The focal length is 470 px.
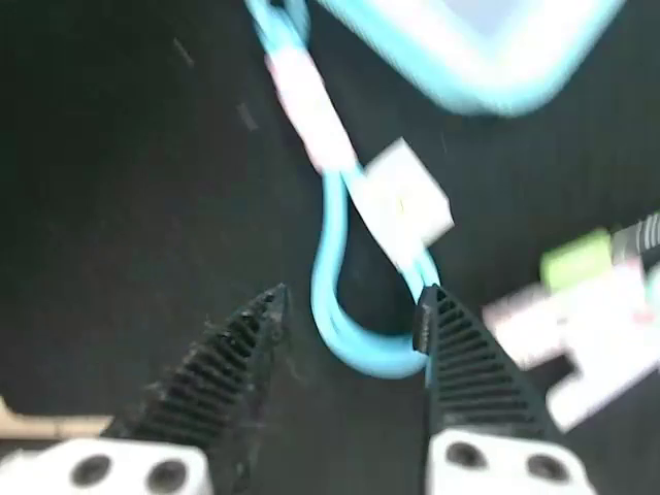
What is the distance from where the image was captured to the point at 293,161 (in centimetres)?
17.1

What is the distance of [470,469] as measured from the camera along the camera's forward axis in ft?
0.246

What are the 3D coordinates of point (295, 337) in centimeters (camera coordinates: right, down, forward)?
(-1.2, 4.0, 19.4)

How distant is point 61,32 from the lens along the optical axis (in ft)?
0.502

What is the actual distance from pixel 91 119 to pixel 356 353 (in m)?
0.133

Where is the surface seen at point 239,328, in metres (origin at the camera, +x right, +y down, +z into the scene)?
(-0.020, 0.021, 0.113)

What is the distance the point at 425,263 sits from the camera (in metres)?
0.185

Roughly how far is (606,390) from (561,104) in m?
0.127

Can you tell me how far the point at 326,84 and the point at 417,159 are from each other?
43mm

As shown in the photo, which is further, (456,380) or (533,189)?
(533,189)

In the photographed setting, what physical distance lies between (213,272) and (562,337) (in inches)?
5.68

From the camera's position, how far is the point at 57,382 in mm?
191

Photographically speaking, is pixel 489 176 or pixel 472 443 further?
pixel 489 176

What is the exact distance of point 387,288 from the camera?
19.0 cm

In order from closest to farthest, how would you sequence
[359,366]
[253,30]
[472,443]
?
1. [472,443]
2. [253,30]
3. [359,366]

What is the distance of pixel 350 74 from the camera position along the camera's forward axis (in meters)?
0.163

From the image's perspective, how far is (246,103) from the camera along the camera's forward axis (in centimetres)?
16.3
